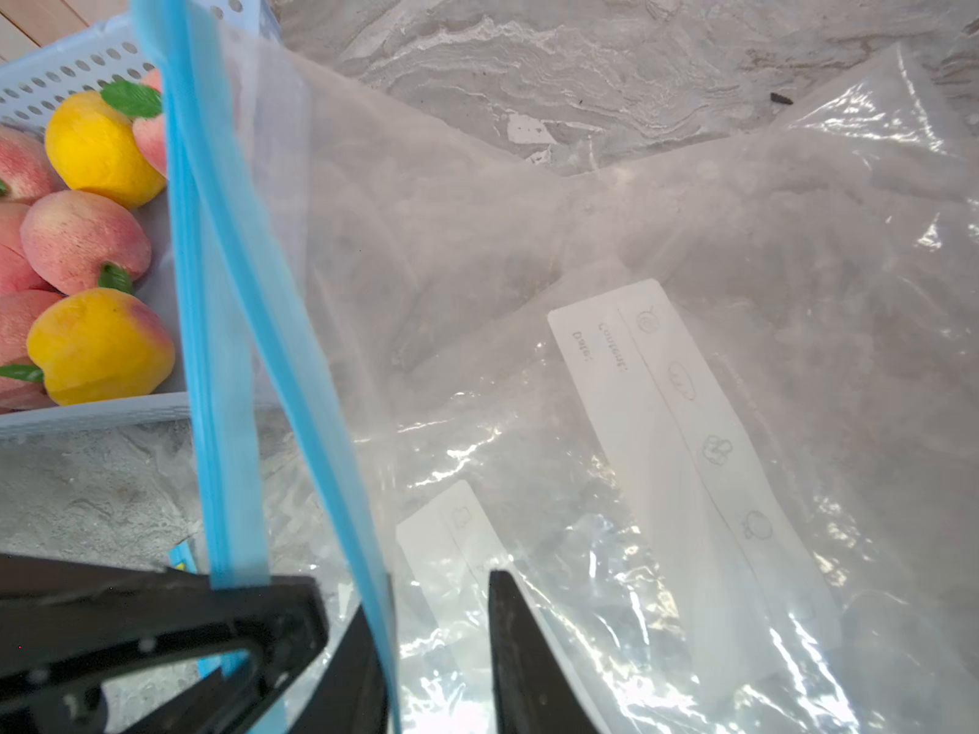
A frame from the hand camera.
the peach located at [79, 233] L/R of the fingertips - Left.
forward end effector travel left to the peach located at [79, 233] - 22 cm.
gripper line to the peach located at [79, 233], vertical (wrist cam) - 4 cm up.
